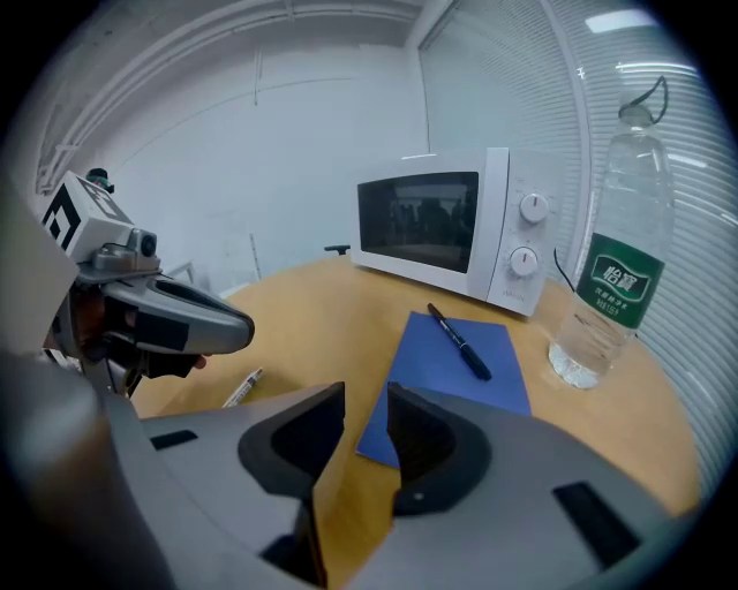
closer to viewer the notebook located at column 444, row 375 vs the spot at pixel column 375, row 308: The notebook located at column 444, row 375.
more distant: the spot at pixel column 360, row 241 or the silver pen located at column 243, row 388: The spot at pixel column 360, row 241.
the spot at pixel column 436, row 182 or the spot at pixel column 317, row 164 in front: The spot at pixel column 436, row 182.
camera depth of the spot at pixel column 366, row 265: 0.449 m.
